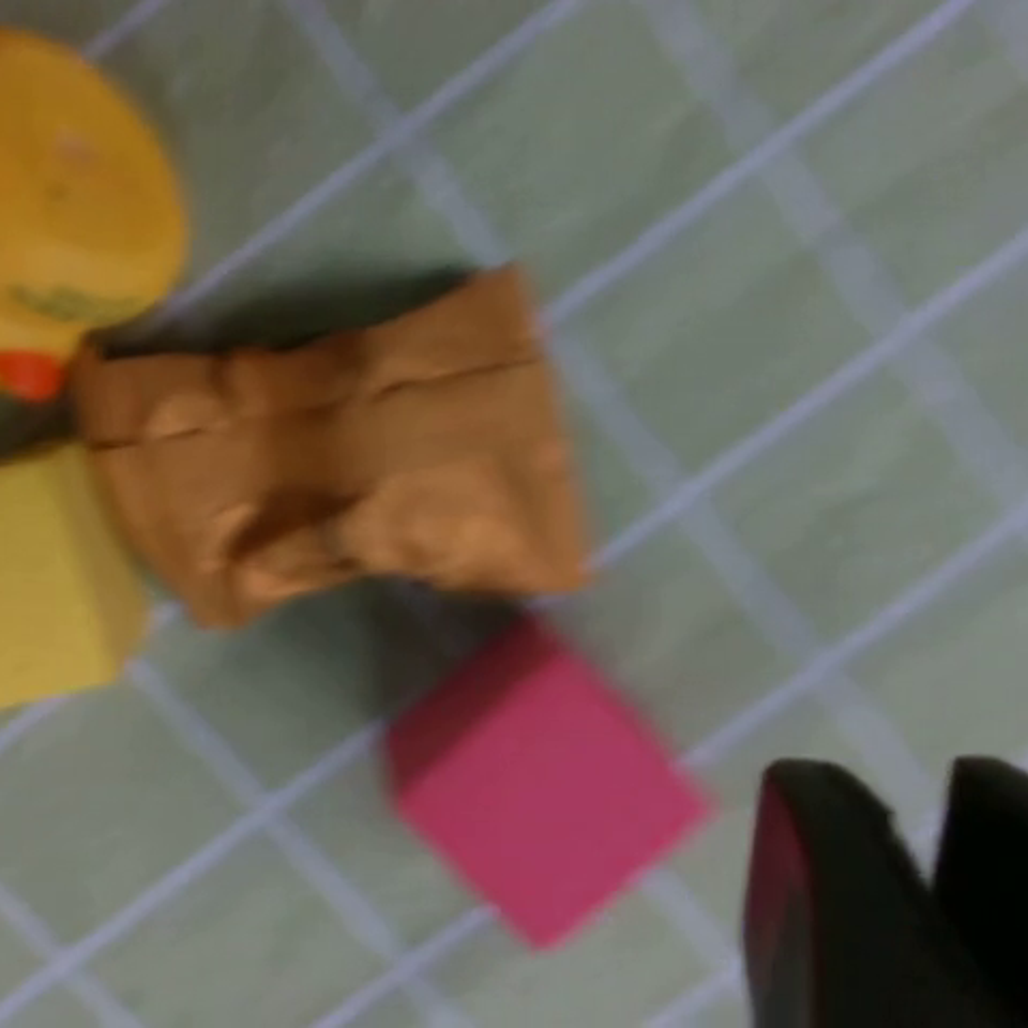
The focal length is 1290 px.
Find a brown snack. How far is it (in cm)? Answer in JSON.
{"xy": [345, 474], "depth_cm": 21.1}
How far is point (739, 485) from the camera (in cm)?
23.5
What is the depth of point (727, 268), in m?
0.23
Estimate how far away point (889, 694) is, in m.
0.24
